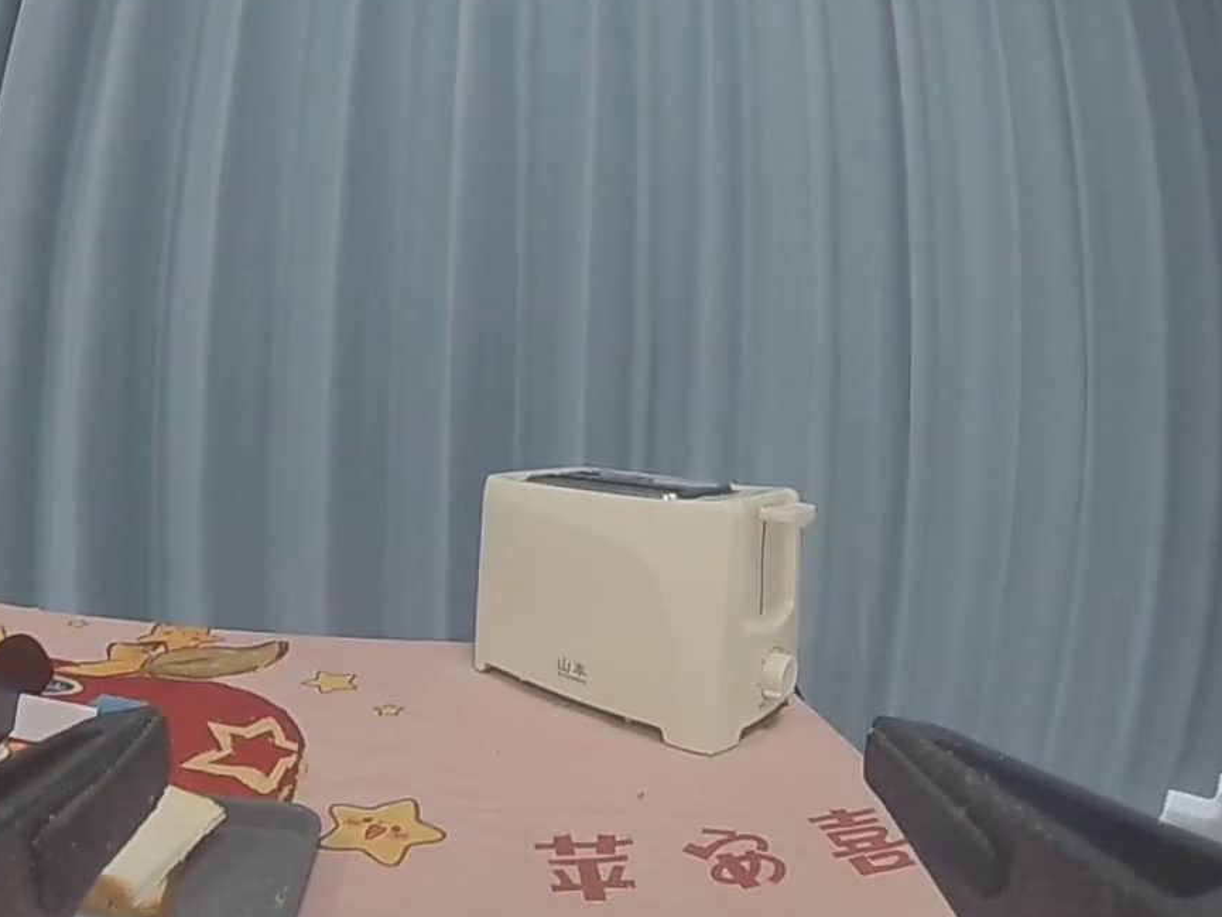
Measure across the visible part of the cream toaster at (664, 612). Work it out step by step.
Physical span ≈ 23.5 cm
Endpoints: (478, 592), (797, 627)
Span in the image = √((797 − 478)² + (627 − 592)²) = 321 px
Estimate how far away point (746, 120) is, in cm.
116.0
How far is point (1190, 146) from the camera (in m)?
1.191
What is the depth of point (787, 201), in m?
1.160
